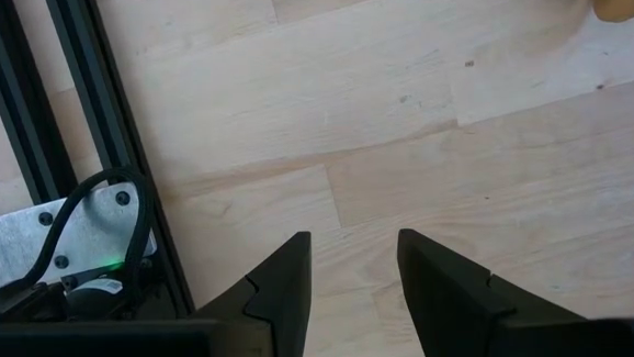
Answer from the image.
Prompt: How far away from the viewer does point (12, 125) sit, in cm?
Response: 24.3

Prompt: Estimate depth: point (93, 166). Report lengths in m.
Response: 0.257

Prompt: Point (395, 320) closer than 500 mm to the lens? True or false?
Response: true

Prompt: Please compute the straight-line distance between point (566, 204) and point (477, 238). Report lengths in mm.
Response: 62

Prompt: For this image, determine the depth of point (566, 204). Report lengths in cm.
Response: 23.5

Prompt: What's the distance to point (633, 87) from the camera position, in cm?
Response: 22.2

